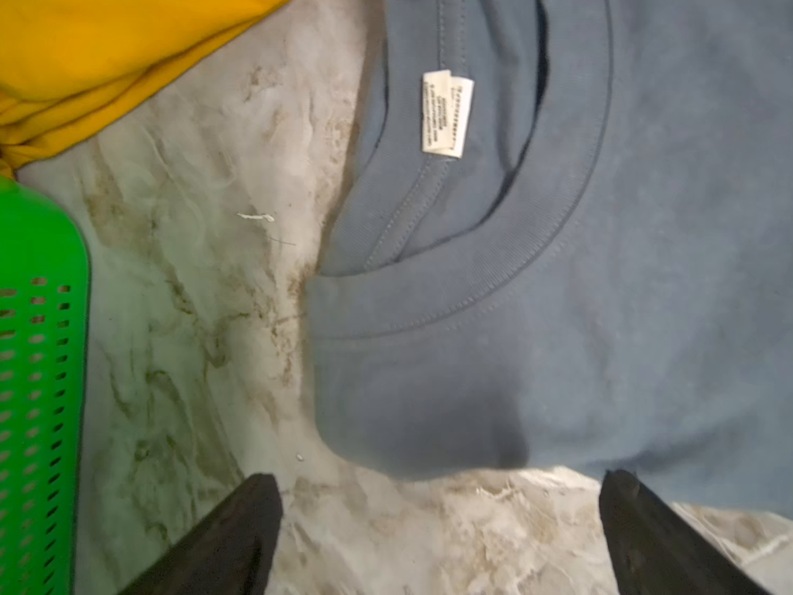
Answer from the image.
Before approaching the cloth seen at (66, 35), how far must I move horizontally and vertically to be lined up? Roughly is fine. -> 15 centimeters to the left, 11 centimeters up
How far should the end effector advance along its axis to be level with the green basket seen at (30, 400)? Roughly is fine. -> approximately 5 centimeters
In which direction and by how much should the end effector translate sideways to align with the green basket seen at (30, 400)? Roughly is fine. -> 17 centimeters to the left
Approach-axis distance from fingertips to the cloth seen at (66, 35), please. Roughly is fine. -> approximately 11 centimeters
